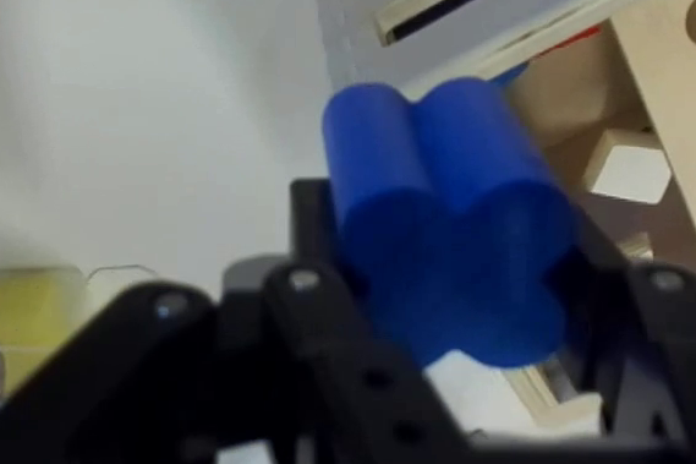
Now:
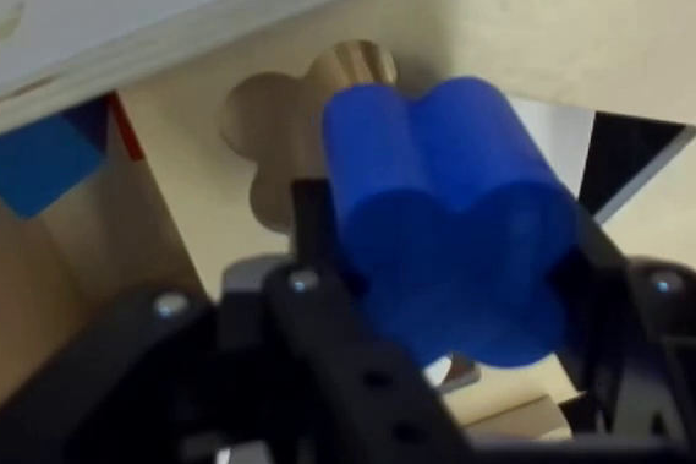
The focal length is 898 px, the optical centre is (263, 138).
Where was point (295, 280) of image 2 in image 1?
on the gripper
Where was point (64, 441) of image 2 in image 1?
on the gripper
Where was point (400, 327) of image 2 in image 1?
on the gripper
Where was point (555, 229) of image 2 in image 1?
on the gripper
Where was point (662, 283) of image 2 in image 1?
on the gripper
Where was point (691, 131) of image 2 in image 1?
out of view
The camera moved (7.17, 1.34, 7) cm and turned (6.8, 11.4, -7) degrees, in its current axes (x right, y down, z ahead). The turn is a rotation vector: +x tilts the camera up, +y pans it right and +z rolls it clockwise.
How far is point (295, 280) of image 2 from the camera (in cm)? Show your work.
Match in image 1: it moves with the camera, so can't triangulate
Depth by eye ≈ 12.5 cm
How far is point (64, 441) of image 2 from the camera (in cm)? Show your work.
Match in image 1: it moves with the camera, so can't triangulate
Depth by eye ≈ 9.3 cm
